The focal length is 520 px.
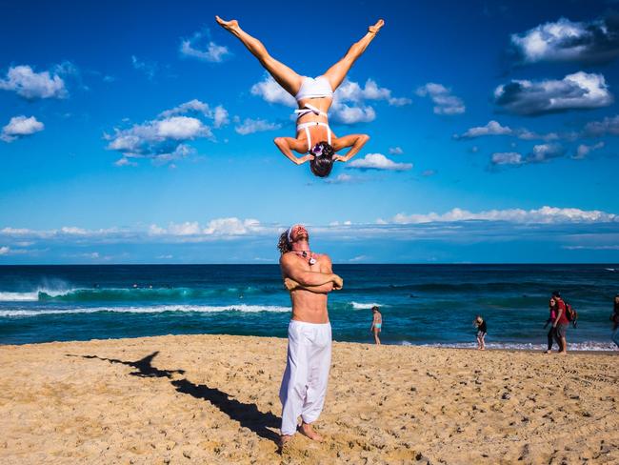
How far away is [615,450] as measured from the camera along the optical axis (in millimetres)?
5969

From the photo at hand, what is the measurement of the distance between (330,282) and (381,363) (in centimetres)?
642

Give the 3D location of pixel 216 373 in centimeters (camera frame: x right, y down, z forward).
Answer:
(-186, 281, 1034)

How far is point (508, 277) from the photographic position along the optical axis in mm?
79188

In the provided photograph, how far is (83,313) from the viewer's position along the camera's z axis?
102ft

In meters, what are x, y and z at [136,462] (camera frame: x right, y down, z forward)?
(-1.95, 2.60, 5.83)

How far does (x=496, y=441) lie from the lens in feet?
21.1

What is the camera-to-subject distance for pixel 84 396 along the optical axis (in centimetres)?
834

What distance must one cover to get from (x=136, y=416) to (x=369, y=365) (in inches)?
217

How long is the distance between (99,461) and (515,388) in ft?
22.3

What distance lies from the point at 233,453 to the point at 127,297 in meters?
40.8

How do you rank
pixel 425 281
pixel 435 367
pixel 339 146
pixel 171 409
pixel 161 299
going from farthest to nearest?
1. pixel 425 281
2. pixel 161 299
3. pixel 435 367
4. pixel 171 409
5. pixel 339 146

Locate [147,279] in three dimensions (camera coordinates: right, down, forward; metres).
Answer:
(-25.12, 7.29, 79.94)

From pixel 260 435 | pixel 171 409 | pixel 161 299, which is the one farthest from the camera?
pixel 161 299

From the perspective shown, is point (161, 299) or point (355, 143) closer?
point (355, 143)

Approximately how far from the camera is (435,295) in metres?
46.4

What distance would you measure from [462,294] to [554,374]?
124ft

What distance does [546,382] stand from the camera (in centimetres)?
952

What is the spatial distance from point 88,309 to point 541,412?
107 ft

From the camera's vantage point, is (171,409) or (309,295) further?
(171,409)

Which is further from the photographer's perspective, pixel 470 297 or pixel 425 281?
pixel 425 281

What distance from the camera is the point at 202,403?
27.0ft

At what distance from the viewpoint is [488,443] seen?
6355mm
